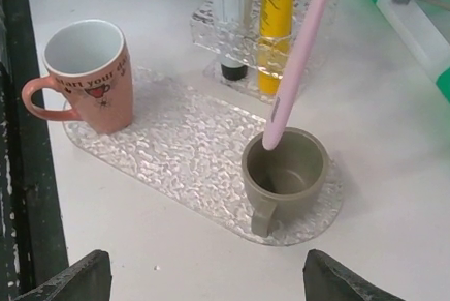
* **closer object to fingertips the pink toothbrush at [286, 95] vs the yellow tube at [274, 38]:** the pink toothbrush
* **end effector to the grey cup at [286, 170] axial:** 0.185 m
* **remaining gripper advance to the pink mug at [85, 56]:** 0.271 m
* **the pink mug at [85, 56] side relative to gripper (left/right):** left
* **L/R offset from the fingertips to the grey cup at [286, 170]:** 0.066 m right
